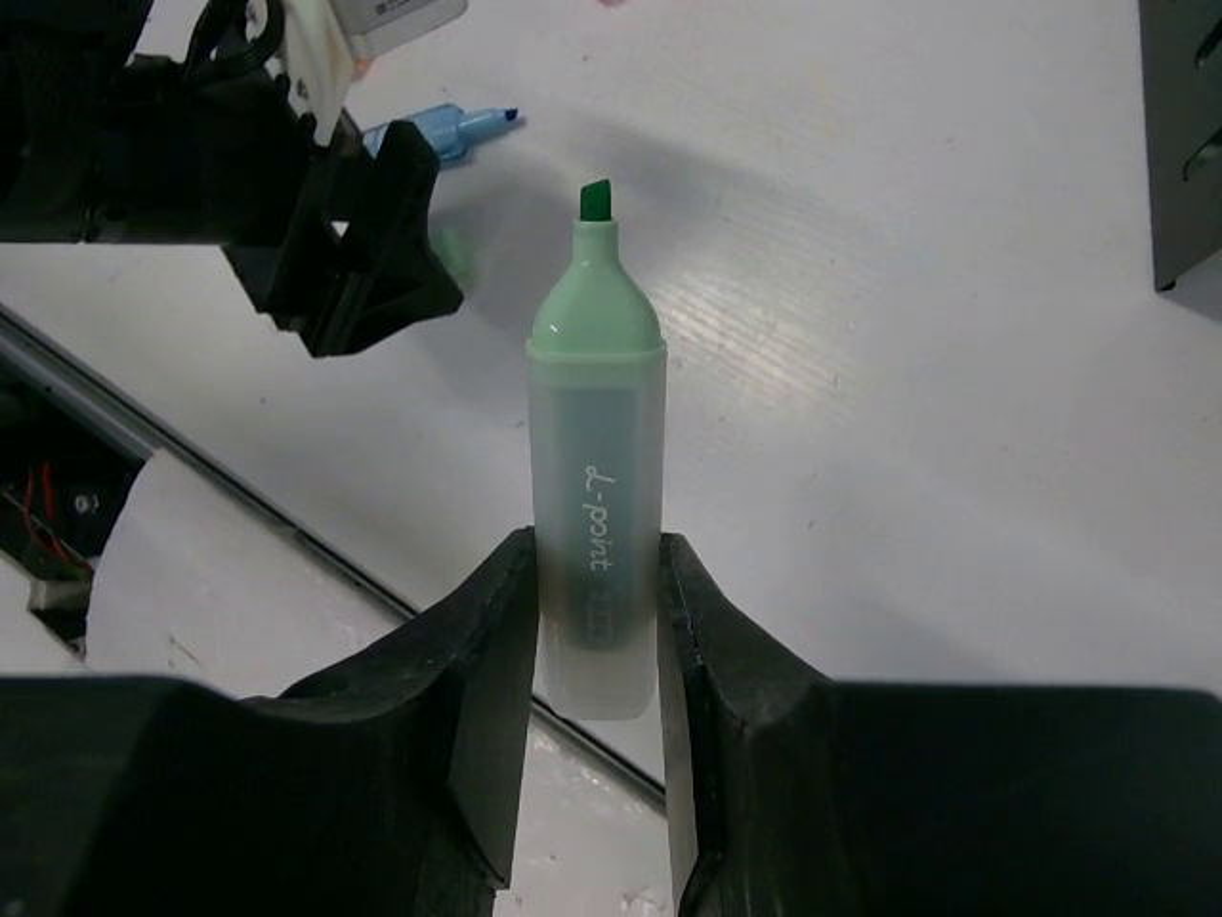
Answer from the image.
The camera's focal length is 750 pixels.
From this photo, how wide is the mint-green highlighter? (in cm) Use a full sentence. A gripper closing on the mint-green highlighter needs an opening of about 2.3cm.
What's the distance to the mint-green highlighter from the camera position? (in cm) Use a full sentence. The range from the camera to the mint-green highlighter is 12.5cm.
